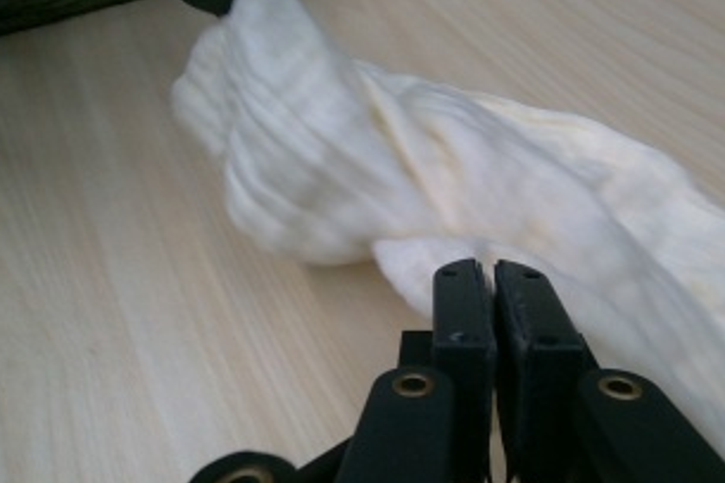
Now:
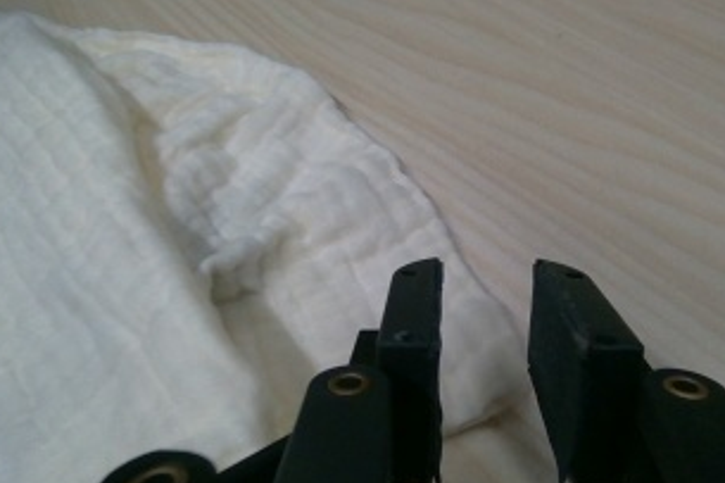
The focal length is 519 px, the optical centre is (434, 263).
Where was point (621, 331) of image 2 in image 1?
on the gripper
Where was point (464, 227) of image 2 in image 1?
out of view
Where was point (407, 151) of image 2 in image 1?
out of view
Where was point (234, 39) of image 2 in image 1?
[585, 108]
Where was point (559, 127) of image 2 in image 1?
out of view
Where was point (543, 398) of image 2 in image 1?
on the gripper
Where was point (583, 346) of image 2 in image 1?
on the gripper
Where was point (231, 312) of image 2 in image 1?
hidden
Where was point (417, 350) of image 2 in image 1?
on the gripper
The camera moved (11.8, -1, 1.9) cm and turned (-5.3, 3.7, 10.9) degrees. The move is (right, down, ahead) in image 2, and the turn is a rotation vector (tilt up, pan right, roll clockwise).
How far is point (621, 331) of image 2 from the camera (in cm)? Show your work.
In image 1: it moves with the camera, so can't triangulate
Depth by eye: about 7.3 cm
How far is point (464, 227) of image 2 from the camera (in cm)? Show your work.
In image 1: out of view, so can't triangulate
Depth by eye: about 15.8 cm
